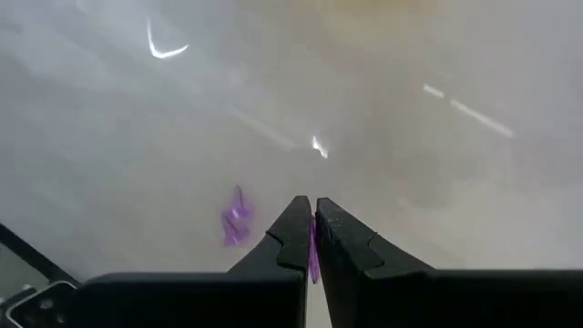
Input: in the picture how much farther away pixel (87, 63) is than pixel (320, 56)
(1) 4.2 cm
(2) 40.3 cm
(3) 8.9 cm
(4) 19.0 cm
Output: (1) 4.2 cm
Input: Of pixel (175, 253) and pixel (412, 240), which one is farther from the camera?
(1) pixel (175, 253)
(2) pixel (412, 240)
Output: (1) pixel (175, 253)
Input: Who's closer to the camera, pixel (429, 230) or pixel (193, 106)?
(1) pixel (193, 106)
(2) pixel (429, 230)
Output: (2) pixel (429, 230)
